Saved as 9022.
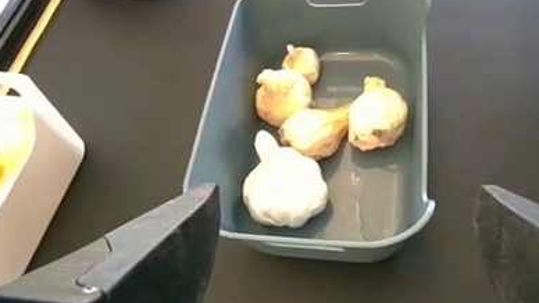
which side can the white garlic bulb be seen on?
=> Right.
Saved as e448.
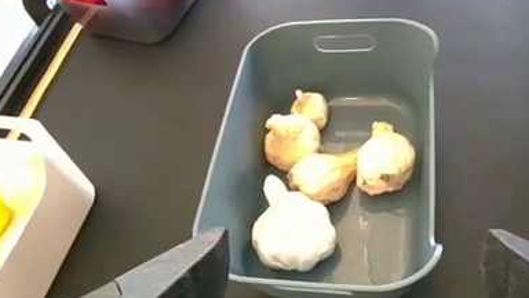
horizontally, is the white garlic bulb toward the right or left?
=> Right.
